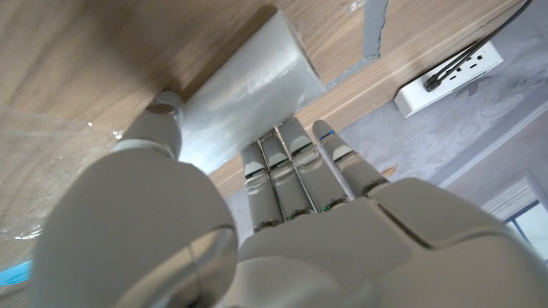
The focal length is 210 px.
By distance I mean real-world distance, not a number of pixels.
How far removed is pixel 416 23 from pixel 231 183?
14.33 inches

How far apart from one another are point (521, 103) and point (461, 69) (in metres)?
0.14

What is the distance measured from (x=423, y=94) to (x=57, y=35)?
0.46 meters

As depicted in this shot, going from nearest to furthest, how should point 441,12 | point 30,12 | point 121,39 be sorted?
point 30,12 < point 121,39 < point 441,12

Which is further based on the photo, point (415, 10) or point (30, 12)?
point (415, 10)

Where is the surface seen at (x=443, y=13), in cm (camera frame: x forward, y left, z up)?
(21.5, -16.7, 12.6)

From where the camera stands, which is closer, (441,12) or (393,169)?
(441,12)

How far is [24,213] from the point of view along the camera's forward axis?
0.18 meters

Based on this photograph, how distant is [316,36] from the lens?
153 mm

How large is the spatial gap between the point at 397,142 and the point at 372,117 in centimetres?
7.1

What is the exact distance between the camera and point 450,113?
1.387 feet

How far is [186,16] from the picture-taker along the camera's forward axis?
0.10 meters

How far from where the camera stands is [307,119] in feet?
1.00

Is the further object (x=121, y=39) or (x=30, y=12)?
(x=121, y=39)

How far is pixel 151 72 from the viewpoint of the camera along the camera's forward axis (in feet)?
0.38

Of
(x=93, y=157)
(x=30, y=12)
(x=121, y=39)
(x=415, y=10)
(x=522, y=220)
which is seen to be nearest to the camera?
(x=30, y=12)

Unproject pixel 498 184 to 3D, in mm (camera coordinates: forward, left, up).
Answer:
(390, -410, -52)

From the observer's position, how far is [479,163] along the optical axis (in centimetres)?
40.2

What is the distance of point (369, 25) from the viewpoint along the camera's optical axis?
0.17m

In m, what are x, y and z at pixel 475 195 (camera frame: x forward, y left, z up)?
(0.401, -0.379, -0.072)

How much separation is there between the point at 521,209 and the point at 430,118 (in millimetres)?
206

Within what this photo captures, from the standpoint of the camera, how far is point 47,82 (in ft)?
0.31

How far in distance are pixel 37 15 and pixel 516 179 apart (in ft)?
1.98
